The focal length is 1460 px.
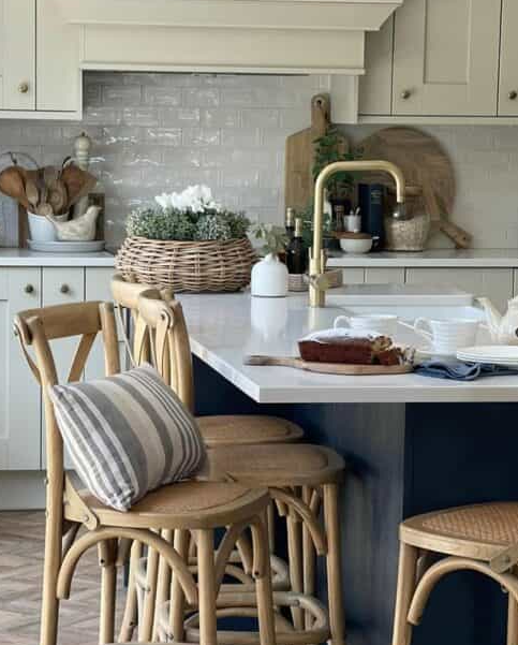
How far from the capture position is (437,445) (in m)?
2.88

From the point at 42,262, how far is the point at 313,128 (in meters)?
1.42

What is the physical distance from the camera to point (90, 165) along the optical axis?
6.25m

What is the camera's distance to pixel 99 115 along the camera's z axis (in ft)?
20.5

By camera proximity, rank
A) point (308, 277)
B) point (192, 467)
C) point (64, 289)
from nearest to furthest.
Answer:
point (192, 467)
point (308, 277)
point (64, 289)

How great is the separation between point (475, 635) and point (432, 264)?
3.06 meters

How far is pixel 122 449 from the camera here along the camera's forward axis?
268 centimetres

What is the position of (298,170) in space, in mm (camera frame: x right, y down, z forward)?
(172, -661, 6354)

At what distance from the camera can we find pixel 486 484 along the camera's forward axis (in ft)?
9.52

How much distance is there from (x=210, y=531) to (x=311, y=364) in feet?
1.30

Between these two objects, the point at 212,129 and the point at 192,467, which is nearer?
the point at 192,467

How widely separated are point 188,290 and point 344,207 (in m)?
2.06

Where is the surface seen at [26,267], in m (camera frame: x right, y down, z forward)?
(-0.90, -0.21, 5.62)

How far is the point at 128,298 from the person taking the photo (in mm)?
3373

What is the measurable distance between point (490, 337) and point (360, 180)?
10.3 ft

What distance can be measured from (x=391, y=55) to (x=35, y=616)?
2.87 meters

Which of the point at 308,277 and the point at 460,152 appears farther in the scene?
the point at 460,152

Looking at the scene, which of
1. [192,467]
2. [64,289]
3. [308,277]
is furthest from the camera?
[64,289]

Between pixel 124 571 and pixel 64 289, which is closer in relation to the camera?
pixel 124 571

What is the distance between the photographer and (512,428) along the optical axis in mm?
2907

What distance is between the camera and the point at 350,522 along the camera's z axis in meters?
3.34

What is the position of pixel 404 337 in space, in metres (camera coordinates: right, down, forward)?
(0.35, 0.04, 3.46)

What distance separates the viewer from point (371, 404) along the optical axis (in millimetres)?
3165
